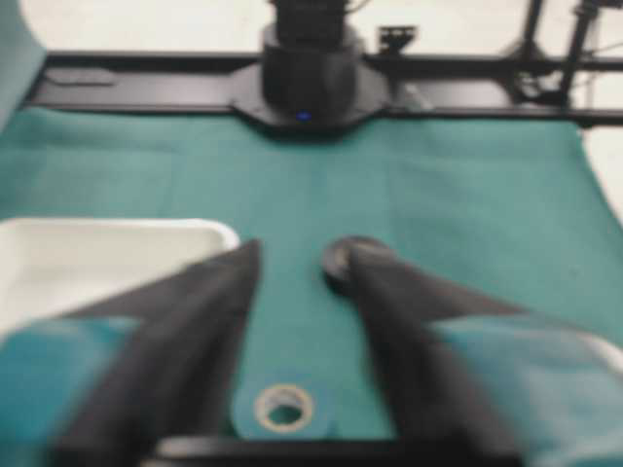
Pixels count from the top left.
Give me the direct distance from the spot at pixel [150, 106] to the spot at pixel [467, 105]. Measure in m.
0.42 m
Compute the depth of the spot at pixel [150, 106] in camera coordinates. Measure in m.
0.81 m
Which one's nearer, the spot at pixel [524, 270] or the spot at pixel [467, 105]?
the spot at pixel [524, 270]
